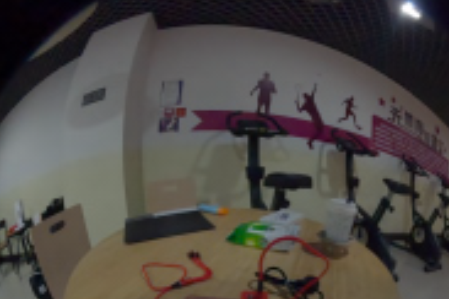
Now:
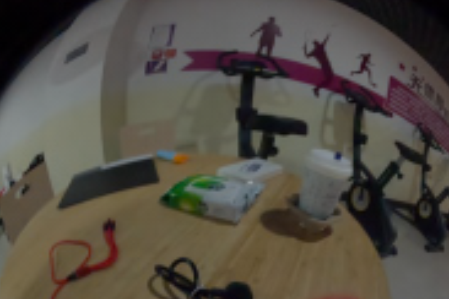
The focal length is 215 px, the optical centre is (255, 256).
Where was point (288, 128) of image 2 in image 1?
[297, 183]
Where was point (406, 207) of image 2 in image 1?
[401, 237]
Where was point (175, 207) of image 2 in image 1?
[241, 243]
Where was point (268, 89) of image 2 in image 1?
[270, 147]
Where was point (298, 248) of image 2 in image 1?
[331, 263]
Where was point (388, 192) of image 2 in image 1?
[383, 226]
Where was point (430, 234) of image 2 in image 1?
[427, 256]
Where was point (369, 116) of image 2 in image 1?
[358, 160]
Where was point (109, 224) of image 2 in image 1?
[193, 254]
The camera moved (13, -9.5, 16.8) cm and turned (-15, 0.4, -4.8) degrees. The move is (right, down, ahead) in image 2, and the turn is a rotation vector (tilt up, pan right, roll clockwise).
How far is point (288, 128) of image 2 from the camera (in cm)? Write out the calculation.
Match in image 1: (297, 183)
Lens distortion: too large to triangulate
Depth ≈ 85.2 cm
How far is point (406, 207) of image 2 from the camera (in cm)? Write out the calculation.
Match in image 1: (401, 237)
Lens distortion: too large to triangulate
Depth ≈ 272.1 cm
